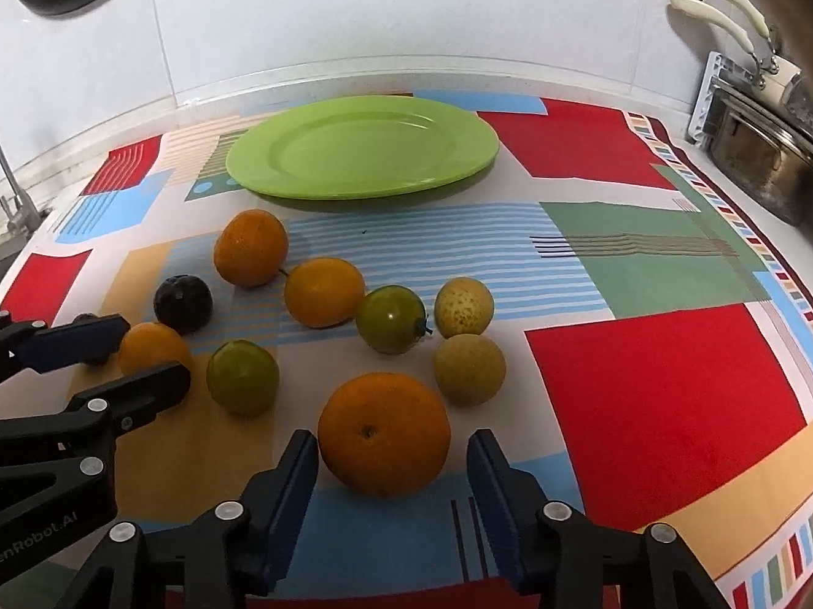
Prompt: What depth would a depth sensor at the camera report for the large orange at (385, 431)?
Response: ~105mm

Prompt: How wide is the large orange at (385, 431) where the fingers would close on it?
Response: ~40mm

